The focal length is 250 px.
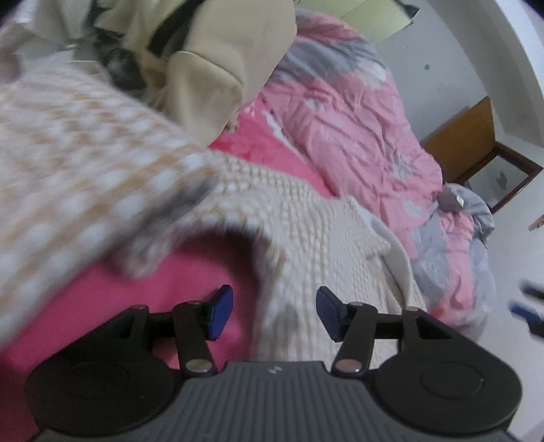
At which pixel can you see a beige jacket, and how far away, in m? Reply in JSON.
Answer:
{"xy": [218, 68], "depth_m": 0.154}

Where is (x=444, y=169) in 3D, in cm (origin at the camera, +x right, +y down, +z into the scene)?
(176.1, -66.4, 213.4)

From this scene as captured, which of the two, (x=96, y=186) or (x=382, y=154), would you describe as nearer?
(x=96, y=186)

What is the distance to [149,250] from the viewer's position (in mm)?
116

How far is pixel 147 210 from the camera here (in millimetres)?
75

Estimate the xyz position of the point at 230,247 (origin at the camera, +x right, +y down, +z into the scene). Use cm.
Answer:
(-3.2, 1.0, 18.3)

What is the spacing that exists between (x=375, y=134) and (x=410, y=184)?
195mm

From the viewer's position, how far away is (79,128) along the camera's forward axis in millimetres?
68

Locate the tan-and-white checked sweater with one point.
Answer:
[306,218]

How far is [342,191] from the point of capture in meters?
0.516

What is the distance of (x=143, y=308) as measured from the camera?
0.091 m

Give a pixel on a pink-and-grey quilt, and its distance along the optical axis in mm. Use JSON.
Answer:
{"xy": [357, 119], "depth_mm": 656}

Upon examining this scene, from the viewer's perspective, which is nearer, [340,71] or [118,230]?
[118,230]

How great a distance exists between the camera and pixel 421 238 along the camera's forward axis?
1.914 feet

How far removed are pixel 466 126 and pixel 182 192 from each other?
2.699m

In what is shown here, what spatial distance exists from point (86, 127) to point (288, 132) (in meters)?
0.536

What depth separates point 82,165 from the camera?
0.212 ft

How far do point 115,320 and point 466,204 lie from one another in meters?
0.954

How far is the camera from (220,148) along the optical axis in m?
0.290

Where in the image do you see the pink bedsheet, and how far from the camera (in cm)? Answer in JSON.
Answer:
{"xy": [190, 292], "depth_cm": 14.0}
